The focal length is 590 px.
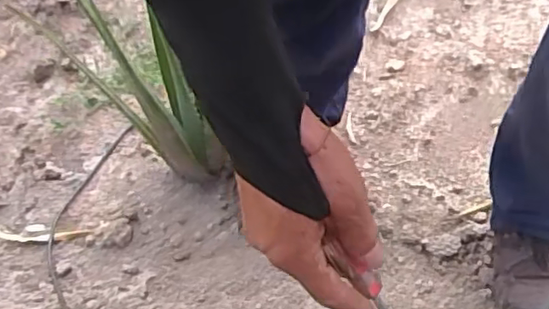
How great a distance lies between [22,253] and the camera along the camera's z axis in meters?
0.98

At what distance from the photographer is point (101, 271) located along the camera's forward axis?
3.042 ft

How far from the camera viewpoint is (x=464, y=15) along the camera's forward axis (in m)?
1.21

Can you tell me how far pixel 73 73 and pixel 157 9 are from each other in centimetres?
102.1

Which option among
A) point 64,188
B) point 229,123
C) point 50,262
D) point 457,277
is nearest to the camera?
point 229,123

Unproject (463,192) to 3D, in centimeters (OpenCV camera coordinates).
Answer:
(31.5, 6.5, 96.3)

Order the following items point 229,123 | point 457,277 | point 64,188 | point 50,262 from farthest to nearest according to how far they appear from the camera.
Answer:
point 64,188 → point 50,262 → point 457,277 → point 229,123

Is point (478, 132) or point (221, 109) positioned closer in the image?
point (221, 109)

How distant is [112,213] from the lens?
992mm

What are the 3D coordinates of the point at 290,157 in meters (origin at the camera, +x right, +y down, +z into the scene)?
(0.009, 0.002, 0.312)

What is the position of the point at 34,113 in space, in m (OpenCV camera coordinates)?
(-0.468, -0.075, 1.226)

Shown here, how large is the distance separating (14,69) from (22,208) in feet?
1.30

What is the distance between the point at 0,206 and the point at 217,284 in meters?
0.45

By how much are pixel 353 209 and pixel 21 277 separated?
77.5 centimetres

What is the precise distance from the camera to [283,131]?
0.31m

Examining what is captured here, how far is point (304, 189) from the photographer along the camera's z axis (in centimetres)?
31.5

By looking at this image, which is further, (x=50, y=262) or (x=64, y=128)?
(x=64, y=128)

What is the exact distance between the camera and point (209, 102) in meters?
0.32

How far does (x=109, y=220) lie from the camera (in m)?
0.98

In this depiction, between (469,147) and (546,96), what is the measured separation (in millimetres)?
459

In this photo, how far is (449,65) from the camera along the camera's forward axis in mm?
1115

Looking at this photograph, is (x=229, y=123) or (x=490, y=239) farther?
(x=490, y=239)

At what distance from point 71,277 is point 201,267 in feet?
0.66
